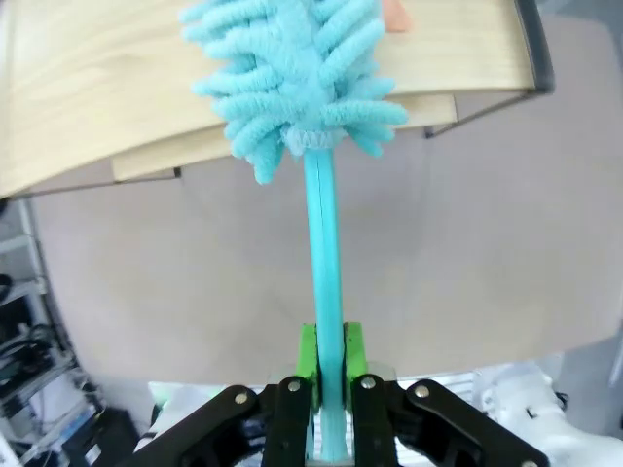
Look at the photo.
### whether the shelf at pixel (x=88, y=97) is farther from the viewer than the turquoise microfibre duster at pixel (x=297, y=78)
yes

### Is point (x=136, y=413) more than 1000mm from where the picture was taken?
yes

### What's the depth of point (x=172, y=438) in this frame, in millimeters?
80

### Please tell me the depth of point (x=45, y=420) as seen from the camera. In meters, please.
1.505

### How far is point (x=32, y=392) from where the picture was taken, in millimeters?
1454

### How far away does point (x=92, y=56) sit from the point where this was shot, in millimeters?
175

